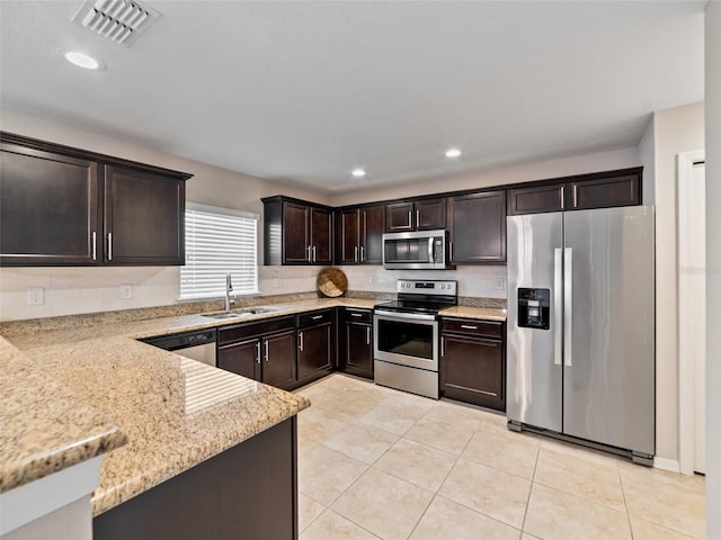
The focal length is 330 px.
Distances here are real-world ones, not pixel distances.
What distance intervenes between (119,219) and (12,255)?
64 centimetres

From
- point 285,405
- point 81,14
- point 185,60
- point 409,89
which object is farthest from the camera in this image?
point 409,89

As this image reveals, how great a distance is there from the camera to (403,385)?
12.0ft

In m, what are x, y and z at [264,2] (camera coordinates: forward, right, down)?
(1.39, -0.41, -1.13)

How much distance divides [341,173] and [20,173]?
8.83 feet

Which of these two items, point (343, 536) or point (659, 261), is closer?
point (343, 536)

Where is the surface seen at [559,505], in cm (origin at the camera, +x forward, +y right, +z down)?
(196, 118, 140)

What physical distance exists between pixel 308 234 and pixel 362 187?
101cm

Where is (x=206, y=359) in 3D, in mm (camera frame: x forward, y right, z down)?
(2768, -1286, 749)

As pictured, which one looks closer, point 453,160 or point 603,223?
point 603,223

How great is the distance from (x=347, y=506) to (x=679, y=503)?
1975 mm

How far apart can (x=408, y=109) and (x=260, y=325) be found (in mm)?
2332

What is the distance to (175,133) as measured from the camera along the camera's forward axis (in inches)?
105

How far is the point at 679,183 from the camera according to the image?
7.26ft

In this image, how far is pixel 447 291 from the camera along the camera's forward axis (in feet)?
13.3

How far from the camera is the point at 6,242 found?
204 centimetres

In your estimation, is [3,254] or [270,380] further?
[270,380]

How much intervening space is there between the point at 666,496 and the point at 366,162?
3.43m

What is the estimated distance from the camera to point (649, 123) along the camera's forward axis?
8.21ft

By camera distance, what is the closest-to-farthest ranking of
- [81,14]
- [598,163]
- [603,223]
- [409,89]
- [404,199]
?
1. [81,14]
2. [409,89]
3. [603,223]
4. [598,163]
5. [404,199]

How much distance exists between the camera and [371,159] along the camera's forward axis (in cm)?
338

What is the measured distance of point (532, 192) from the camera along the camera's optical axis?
3316 millimetres

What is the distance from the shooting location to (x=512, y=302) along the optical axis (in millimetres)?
2855
